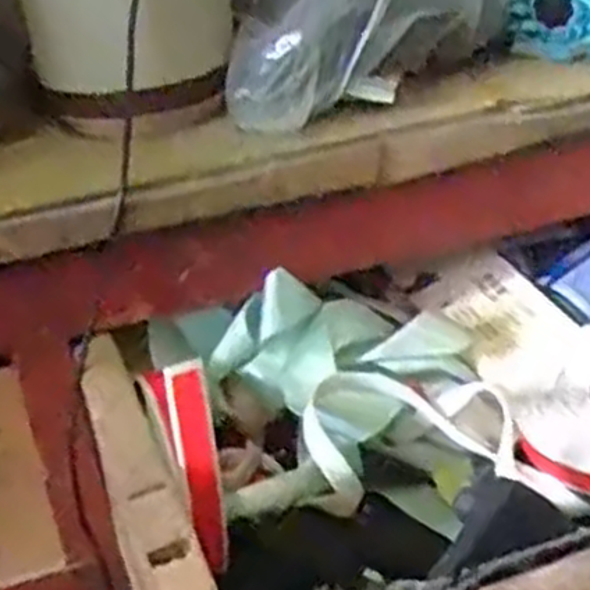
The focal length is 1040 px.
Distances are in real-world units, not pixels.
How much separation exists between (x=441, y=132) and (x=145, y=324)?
157mm

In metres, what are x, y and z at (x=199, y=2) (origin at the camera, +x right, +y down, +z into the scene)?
(-0.044, -0.135, 0.476)

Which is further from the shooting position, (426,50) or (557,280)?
(557,280)

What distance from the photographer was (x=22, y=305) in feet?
1.415

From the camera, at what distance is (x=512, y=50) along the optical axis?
0.524 meters

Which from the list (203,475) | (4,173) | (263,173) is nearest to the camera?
(203,475)

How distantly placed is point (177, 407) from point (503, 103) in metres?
0.207

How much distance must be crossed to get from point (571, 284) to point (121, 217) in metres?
0.232

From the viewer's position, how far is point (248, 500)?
0.458 metres

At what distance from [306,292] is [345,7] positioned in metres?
0.129

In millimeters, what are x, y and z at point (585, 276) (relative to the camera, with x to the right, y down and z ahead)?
(147, -10, 522)

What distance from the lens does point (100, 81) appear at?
0.493 meters

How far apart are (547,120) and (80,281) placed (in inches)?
8.86

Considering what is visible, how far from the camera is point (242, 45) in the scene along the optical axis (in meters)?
0.474

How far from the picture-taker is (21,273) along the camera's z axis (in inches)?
16.69

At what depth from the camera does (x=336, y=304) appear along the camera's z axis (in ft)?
1.605

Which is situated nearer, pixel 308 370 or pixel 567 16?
pixel 308 370

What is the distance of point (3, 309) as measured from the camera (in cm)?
42.7

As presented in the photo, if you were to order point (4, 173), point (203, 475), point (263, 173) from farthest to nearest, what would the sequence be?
point (4, 173) → point (263, 173) → point (203, 475)

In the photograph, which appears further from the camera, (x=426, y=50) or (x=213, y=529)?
(x=426, y=50)

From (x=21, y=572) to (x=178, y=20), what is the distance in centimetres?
26.6

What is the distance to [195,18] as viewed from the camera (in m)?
0.474

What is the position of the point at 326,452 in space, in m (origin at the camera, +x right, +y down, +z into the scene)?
(0.012, 0.062, 0.408)
